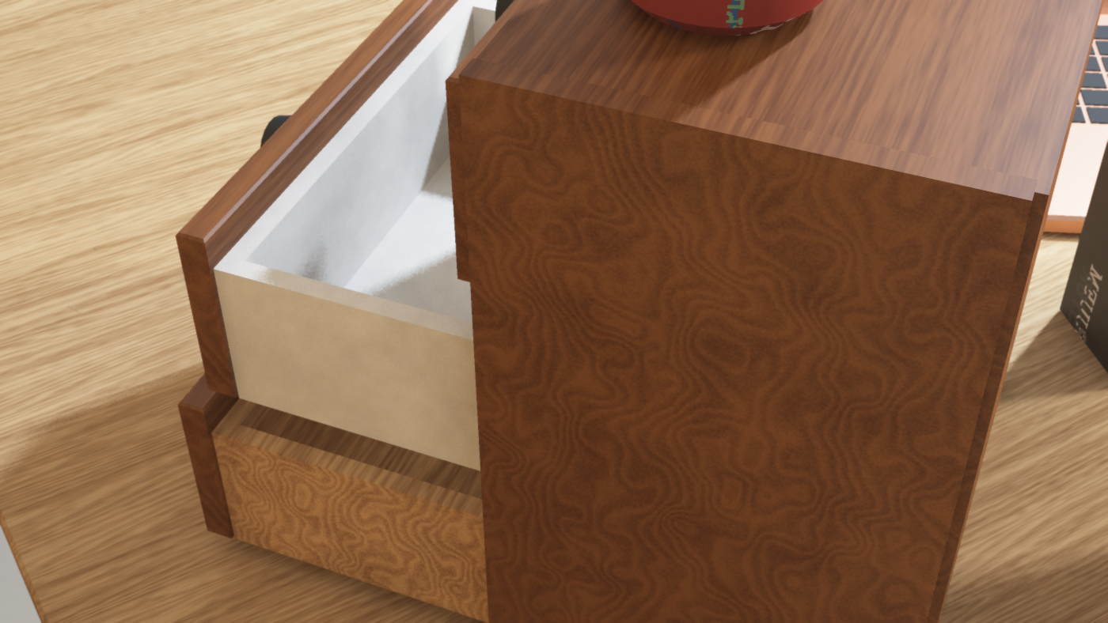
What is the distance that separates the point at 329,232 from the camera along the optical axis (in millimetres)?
596

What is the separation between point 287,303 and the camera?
531mm

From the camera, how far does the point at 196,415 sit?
59.2 cm

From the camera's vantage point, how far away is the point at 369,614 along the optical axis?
0.62m

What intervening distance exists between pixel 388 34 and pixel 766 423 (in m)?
0.27

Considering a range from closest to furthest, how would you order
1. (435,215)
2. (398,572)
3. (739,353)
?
(739,353)
(398,572)
(435,215)

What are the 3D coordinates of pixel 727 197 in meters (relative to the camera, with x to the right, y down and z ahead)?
(0.047, -0.031, 0.407)

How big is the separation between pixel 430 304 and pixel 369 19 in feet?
1.39

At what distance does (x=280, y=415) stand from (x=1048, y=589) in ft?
1.08

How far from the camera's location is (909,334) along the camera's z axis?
1.353ft

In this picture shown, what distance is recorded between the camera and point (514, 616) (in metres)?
0.57

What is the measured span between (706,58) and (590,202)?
0.05 meters

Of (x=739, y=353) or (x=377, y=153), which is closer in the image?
(x=739, y=353)

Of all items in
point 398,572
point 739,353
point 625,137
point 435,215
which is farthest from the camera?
point 435,215

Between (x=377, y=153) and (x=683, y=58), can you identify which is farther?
(x=377, y=153)

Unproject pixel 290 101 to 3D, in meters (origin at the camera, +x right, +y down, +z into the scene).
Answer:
(-0.159, -0.127, 0.912)

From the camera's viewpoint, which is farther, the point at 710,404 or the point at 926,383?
the point at 710,404

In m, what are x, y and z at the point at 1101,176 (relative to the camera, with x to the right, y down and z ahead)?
(0.255, -0.063, 0.705)

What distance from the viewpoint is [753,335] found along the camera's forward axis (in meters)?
0.43

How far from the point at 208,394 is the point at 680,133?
27.0 centimetres

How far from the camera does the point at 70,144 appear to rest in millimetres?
879

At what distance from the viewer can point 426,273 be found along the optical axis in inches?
24.73
